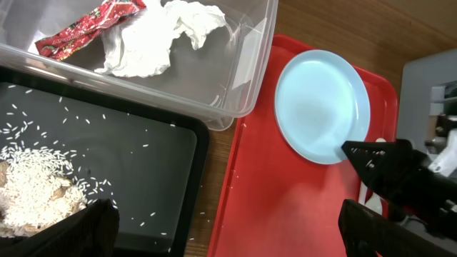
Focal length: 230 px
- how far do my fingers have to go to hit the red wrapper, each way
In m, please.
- Left by 0.197 m / up by 0.041 m / forward by 0.208 m
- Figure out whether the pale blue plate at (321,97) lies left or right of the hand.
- Right
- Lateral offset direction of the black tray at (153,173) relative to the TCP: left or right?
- Left
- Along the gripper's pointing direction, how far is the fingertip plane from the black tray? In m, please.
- 0.175 m
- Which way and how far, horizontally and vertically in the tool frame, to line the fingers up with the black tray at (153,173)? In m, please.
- Left by 0.099 m / down by 0.113 m
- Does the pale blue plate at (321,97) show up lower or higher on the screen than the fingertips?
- Higher
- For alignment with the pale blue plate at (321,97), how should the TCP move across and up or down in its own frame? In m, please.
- Right by 0.157 m / down by 0.052 m
